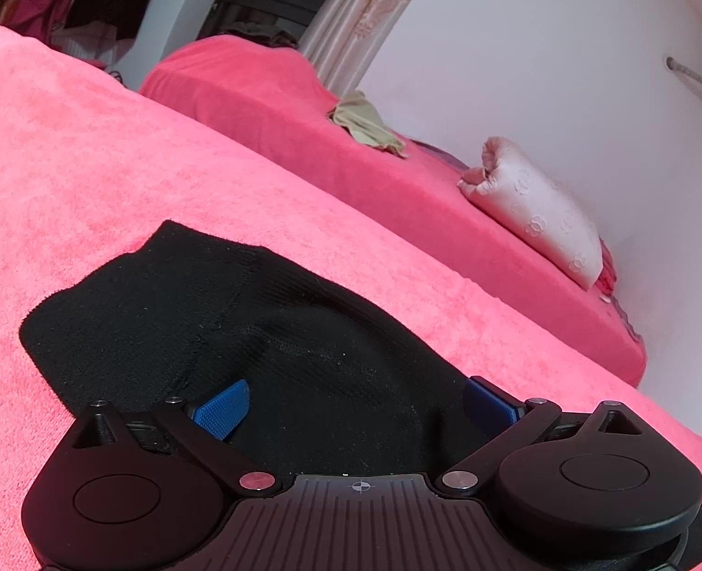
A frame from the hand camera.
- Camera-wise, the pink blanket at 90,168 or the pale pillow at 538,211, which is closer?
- The pink blanket is closer.
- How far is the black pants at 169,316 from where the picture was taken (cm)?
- I'd say 13.6 cm.
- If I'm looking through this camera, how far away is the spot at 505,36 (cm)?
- The spot at 505,36 sits about 97.9 cm away.
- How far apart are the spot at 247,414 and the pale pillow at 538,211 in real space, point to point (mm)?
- Best guess: 907 mm.
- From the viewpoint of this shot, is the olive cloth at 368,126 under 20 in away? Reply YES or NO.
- NO.
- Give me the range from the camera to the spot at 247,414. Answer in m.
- The camera is 0.130 m from the spot at 247,414.
